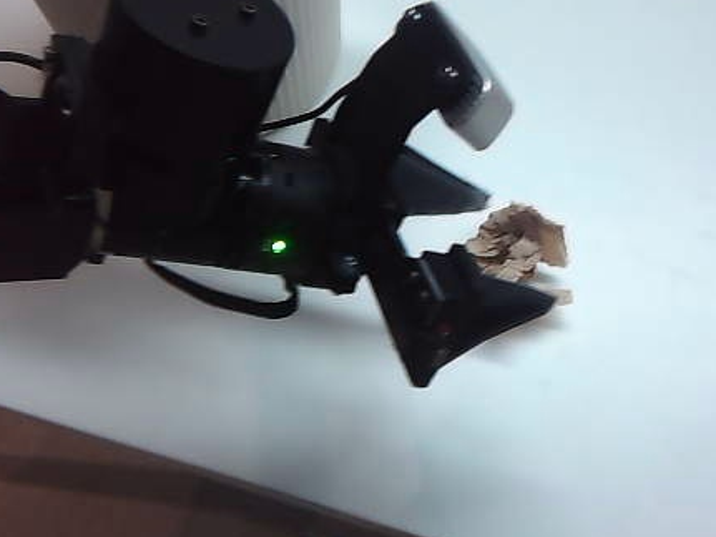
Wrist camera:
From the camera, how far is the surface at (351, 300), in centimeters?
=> 48.2 cm
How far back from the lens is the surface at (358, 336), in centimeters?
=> 47.0 cm
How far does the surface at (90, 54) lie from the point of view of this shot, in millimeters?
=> 262 mm
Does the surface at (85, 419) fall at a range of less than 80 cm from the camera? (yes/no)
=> yes
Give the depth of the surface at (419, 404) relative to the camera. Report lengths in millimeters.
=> 446 mm
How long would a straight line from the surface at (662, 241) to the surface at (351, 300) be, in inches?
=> 8.1 in
